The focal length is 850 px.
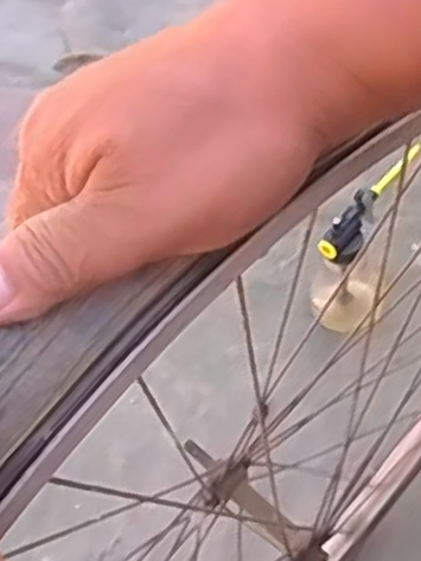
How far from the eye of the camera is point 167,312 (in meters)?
0.26

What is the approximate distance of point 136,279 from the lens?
251mm

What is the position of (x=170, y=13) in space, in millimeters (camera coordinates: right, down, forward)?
(-55, -365, 1207)

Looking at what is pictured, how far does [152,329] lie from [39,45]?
3.356ft

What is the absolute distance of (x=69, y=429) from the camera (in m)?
0.25

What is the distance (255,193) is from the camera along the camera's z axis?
0.753 feet

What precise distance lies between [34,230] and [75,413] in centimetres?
5.6

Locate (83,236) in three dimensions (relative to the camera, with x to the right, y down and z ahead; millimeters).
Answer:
(-34, -11, 230)

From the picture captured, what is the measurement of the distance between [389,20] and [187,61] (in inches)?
2.01

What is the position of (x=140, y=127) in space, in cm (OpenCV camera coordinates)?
(-1.8, -3.9, 22.1)

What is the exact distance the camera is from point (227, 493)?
52.8 cm

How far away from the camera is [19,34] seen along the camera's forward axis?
121.9 centimetres

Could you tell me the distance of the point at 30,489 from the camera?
0.25 meters

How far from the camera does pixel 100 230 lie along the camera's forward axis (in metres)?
0.23

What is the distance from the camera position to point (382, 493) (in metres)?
0.77

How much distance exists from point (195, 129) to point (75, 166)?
35 mm

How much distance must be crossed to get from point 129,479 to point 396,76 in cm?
71.0
